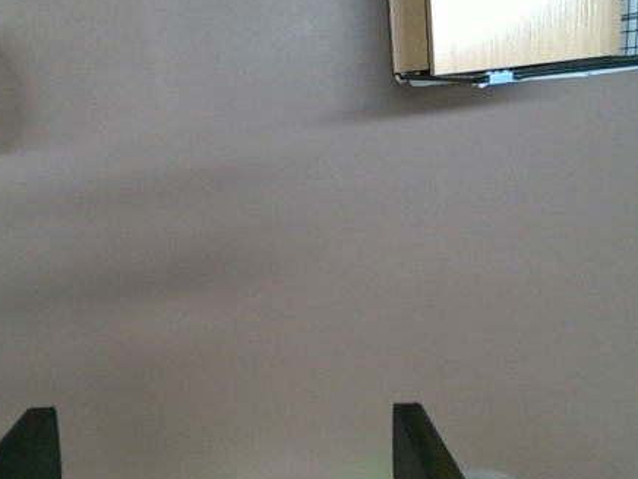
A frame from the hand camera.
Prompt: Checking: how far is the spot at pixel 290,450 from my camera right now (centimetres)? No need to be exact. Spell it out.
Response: seventy-four centimetres

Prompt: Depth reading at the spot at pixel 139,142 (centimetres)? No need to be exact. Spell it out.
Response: sixty-one centimetres

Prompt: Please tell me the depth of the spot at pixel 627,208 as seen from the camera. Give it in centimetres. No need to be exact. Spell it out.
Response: sixty-nine centimetres

